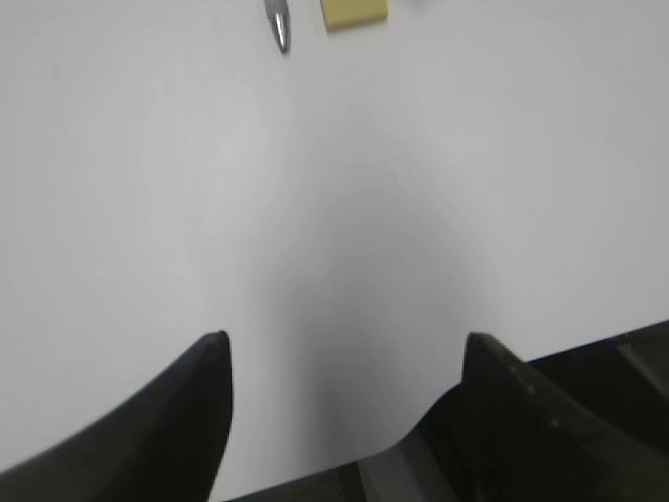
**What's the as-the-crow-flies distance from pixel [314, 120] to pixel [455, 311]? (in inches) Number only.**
4.8

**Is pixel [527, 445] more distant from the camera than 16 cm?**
Nope.

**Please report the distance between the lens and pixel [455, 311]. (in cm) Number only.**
27.0

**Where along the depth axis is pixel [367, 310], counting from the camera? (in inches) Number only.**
10.5

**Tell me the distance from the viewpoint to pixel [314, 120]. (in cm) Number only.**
26.1

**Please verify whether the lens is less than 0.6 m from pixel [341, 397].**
Yep.

